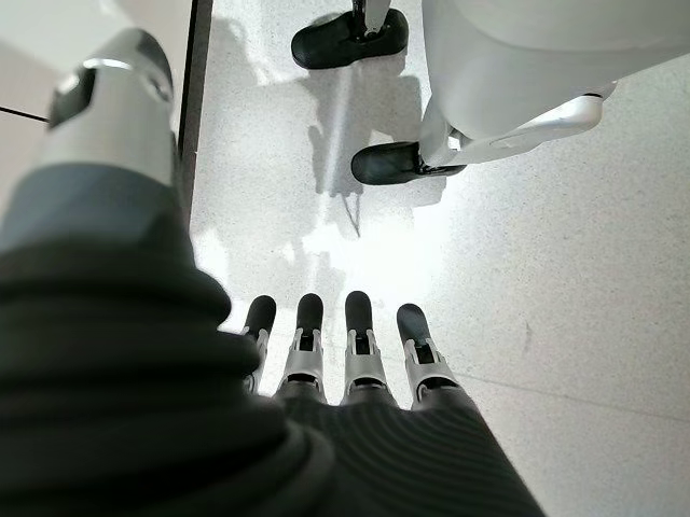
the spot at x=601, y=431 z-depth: 594 mm
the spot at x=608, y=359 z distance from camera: 593 mm
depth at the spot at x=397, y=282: 581 mm
